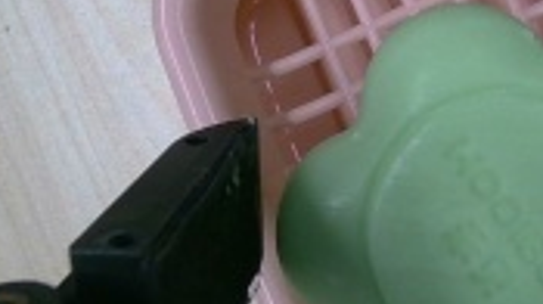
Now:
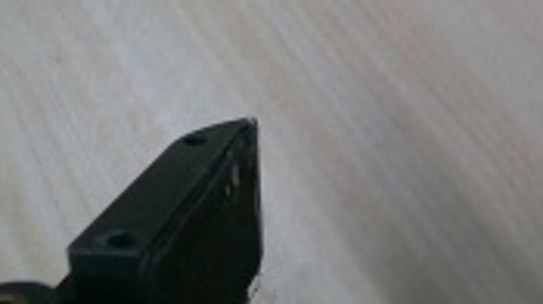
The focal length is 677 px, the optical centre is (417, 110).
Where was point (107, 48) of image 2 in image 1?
out of view
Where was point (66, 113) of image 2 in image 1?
out of view
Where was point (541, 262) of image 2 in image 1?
out of view
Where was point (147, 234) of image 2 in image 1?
on the gripper
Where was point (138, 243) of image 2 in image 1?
on the gripper
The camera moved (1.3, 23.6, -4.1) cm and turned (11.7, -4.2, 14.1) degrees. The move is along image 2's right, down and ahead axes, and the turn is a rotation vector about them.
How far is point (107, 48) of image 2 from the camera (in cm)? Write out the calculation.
Match in image 1: out of view, so can't triangulate
Estimated depth ≈ 15.2 cm
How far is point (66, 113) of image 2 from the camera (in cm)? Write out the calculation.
Match in image 1: out of view, so can't triangulate
Estimated depth ≈ 15.0 cm
